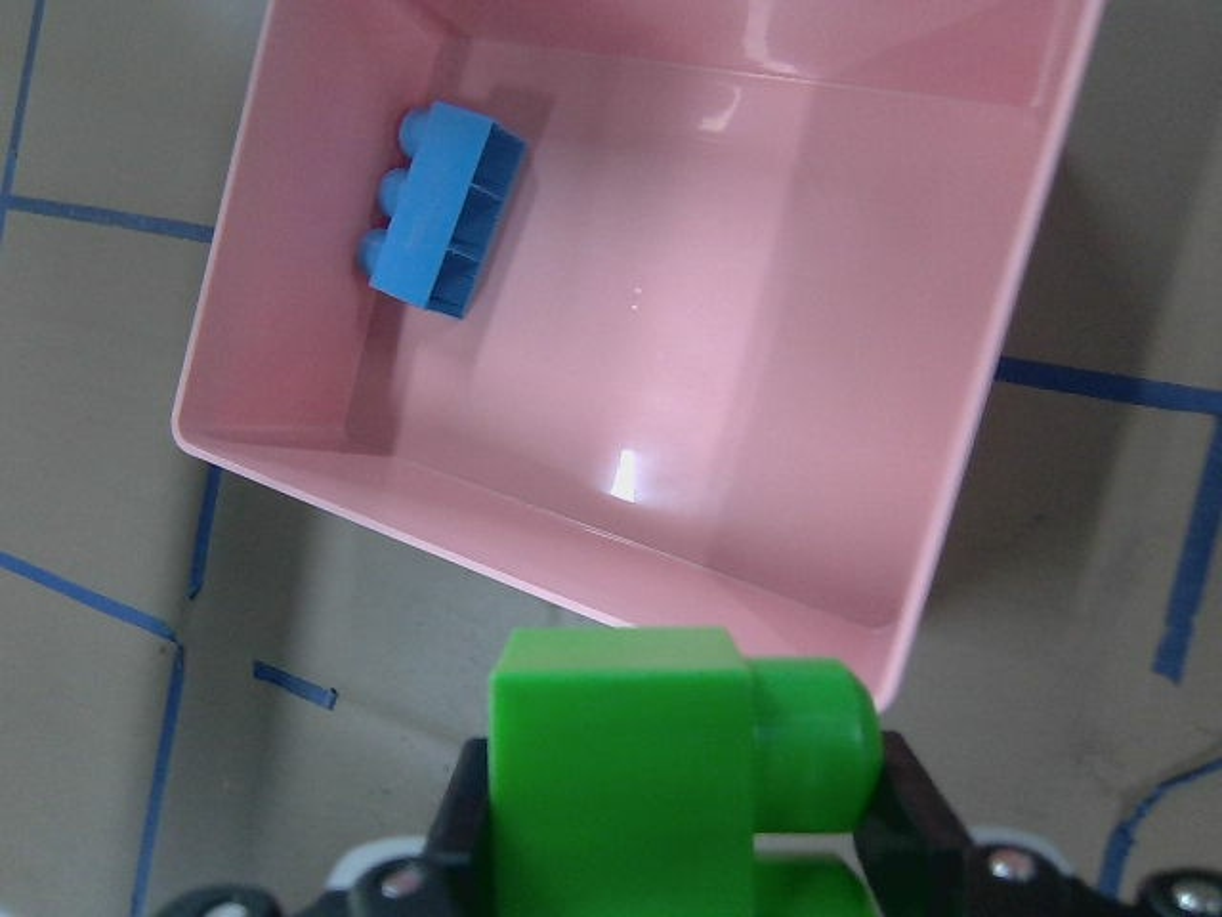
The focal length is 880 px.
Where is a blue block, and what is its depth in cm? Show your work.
Position in the image: (443, 201)
Edges: (406, 300), (471, 112)
Size in the image = sqrt((471 - 406)^2 + (300 - 112)^2) = 199 px
Actual size ≈ 9.4 cm
Distance from the camera = focal length * actual size / size in the image = 880 * 9.4 / 199 = 41.6 cm
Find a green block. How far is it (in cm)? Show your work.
Position in the image: (646, 749)
Edges: (489, 772), (877, 772)
Size in the image = 877 - 489 = 388 px
Actual size ≈ 5.9 cm
Distance from the camera = focal length * actual size / size in the image = 880 * 5.9 / 388 = 13.4 cm
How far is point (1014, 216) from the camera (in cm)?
35.6
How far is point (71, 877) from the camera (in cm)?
57.0
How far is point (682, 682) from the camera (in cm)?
12.7
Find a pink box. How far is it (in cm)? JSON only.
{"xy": [697, 409], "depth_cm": 40.7}
